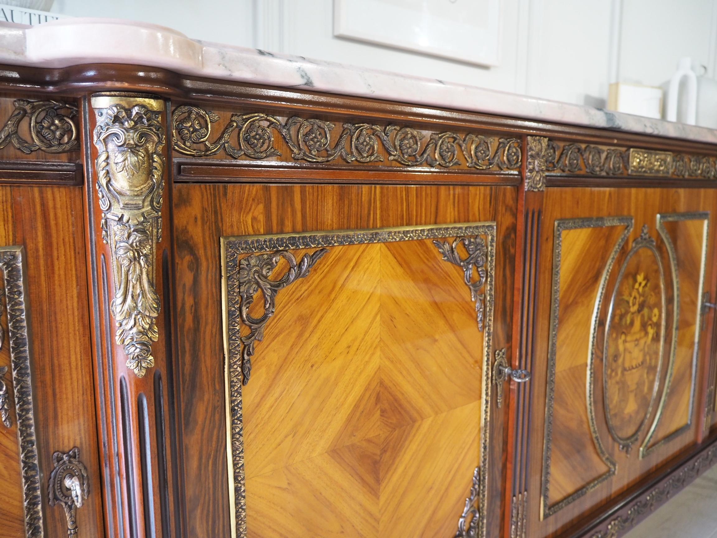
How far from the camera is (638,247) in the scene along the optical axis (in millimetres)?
677

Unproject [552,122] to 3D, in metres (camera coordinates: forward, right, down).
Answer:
(0.52, 0.21, -0.16)

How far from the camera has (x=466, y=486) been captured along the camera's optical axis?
1.73 feet

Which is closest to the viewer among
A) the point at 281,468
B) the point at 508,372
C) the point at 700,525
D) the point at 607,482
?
the point at 281,468

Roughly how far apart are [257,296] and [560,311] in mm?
398

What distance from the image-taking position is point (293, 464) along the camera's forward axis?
0.41 m

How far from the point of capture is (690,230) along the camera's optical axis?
2.56 ft

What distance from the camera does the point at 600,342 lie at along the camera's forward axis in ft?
2.13

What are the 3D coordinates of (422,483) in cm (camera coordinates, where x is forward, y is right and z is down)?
(49, 7, 22)

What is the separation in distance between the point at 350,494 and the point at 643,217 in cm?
55

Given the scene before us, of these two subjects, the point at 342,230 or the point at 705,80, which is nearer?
the point at 342,230

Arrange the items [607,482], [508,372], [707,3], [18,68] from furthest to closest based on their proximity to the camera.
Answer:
[707,3], [607,482], [508,372], [18,68]

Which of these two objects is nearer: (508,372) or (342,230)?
(342,230)

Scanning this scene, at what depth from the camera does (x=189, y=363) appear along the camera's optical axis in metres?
0.34

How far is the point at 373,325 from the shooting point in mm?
436

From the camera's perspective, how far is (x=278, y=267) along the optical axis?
0.38m

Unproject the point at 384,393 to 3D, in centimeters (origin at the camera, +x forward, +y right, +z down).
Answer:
(45, 2, 12)

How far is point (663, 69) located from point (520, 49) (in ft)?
1.99

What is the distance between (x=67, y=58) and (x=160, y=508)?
11.0 inches

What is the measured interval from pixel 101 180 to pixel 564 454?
0.62m

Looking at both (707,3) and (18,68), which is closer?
(18,68)

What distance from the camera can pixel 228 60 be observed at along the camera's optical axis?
30cm

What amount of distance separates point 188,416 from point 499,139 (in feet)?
1.28
